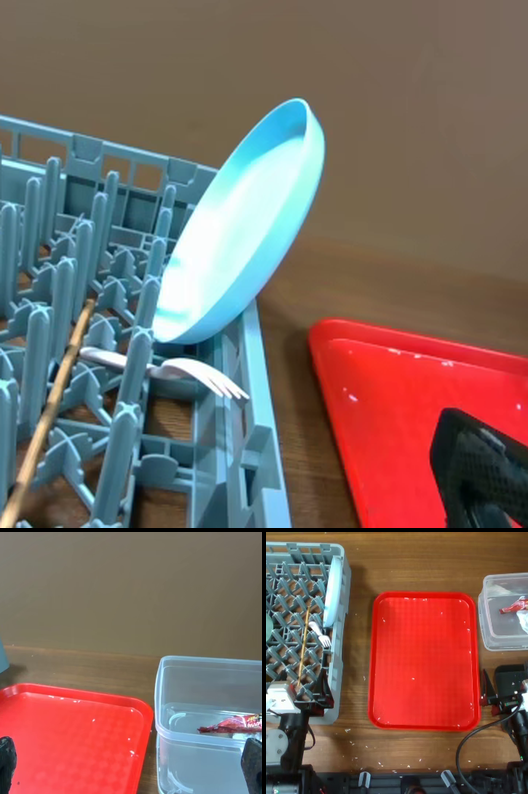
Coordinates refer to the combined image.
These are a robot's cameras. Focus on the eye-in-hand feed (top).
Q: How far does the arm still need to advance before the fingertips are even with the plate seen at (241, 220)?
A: approx. 26.4 cm
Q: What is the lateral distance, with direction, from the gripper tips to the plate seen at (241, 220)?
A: 2.6 cm right
